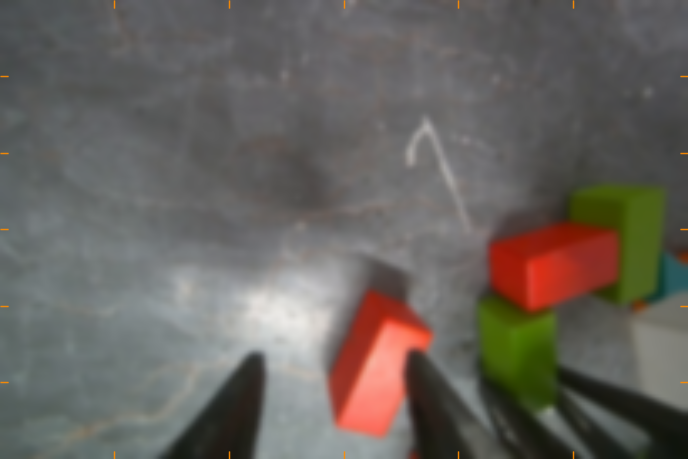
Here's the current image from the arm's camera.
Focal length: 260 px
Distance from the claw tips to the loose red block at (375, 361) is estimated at 40 millimetres.
